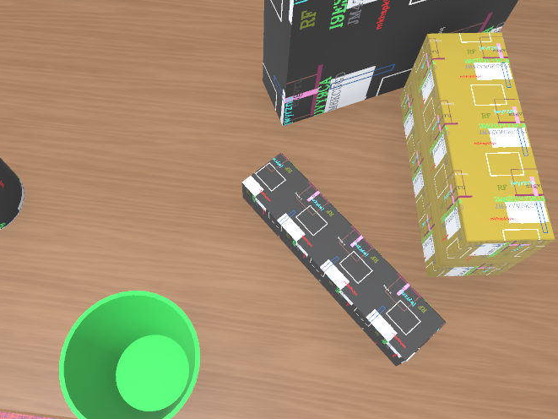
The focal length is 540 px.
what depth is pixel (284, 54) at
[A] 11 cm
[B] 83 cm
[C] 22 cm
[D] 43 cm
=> [D]
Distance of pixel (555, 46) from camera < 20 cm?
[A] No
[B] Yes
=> [A]
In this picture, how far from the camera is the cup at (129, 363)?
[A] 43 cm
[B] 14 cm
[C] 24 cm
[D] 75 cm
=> [A]
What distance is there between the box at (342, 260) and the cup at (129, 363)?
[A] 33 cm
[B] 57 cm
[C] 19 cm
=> [C]
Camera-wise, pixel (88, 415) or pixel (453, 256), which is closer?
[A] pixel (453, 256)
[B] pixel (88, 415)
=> [B]
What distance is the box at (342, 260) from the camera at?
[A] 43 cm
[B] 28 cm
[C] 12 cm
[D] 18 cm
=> [A]
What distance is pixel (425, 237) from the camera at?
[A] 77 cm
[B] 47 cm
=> [B]
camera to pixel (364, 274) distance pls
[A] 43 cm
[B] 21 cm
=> [A]
